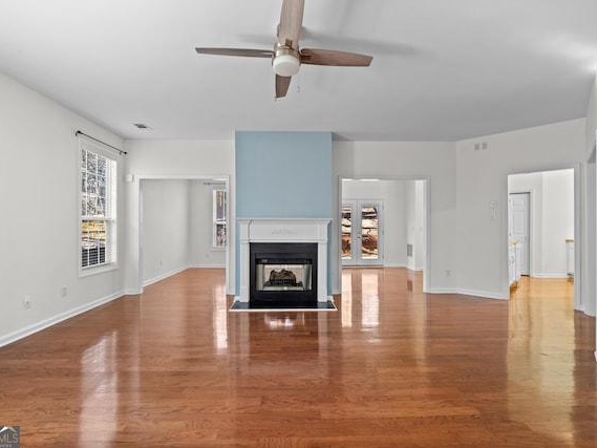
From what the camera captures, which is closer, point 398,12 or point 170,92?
point 398,12

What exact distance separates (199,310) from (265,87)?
116 inches

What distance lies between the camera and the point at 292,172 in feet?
16.7

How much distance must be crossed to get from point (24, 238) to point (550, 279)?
8832mm

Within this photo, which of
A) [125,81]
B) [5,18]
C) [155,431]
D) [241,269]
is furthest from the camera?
[241,269]

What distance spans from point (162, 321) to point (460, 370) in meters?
3.17

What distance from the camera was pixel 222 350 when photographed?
10.0 feet

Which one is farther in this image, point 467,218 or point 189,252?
point 189,252

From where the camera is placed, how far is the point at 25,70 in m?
3.06

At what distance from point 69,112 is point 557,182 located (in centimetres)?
890

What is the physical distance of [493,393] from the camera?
2.32 metres

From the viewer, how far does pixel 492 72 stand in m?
3.23

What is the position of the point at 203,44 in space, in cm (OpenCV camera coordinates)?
(-76, -143, 267)

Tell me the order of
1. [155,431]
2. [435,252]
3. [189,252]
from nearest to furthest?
[155,431] → [435,252] → [189,252]

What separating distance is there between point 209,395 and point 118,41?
106 inches

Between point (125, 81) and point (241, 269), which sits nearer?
point (125, 81)

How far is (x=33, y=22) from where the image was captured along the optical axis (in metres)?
2.34

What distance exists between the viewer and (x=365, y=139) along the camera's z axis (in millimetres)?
5575

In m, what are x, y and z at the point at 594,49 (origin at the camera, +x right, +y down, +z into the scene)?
(2.41, -1.42, 2.83)

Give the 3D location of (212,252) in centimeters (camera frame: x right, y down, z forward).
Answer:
(-227, 75, 885)

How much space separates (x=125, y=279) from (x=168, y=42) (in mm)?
4188

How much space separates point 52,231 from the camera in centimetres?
381

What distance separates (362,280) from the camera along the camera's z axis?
7023 mm
